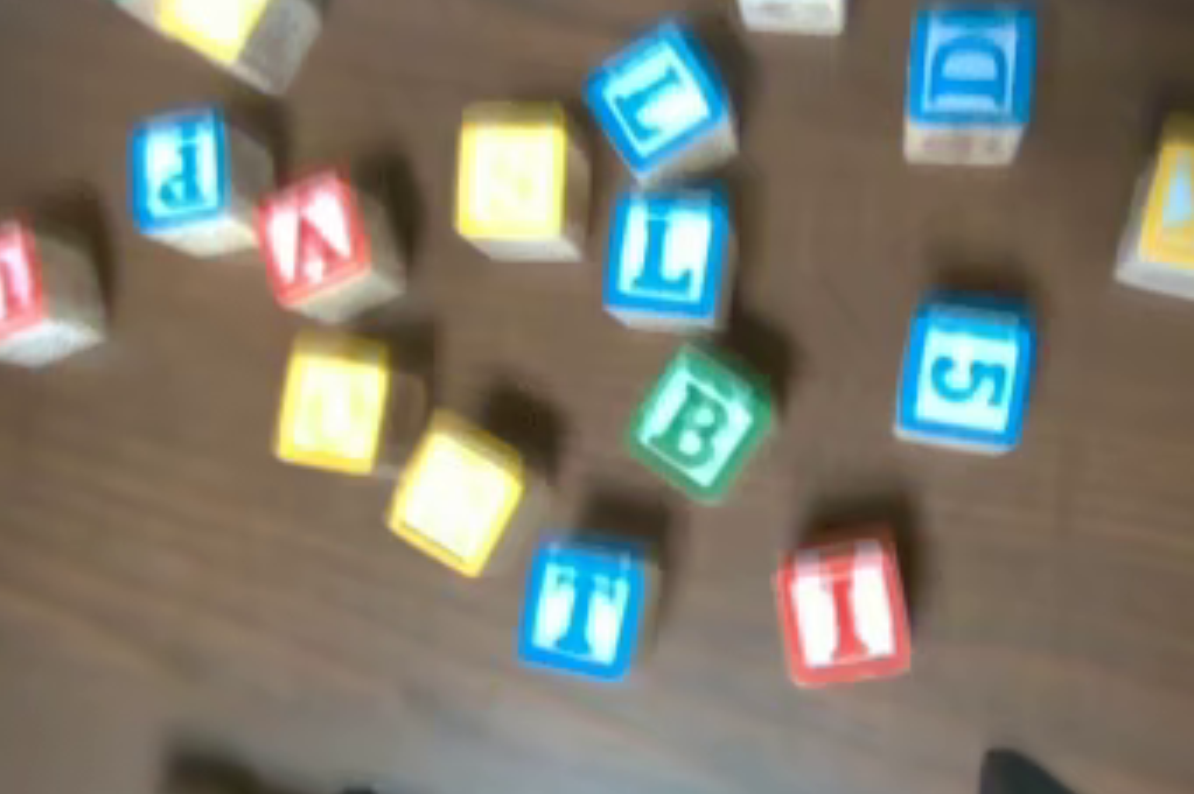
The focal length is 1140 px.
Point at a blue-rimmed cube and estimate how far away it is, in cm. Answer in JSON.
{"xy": [975, 47], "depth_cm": 29.1}
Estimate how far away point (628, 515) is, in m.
0.33
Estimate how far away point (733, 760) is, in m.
0.32
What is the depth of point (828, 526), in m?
0.32
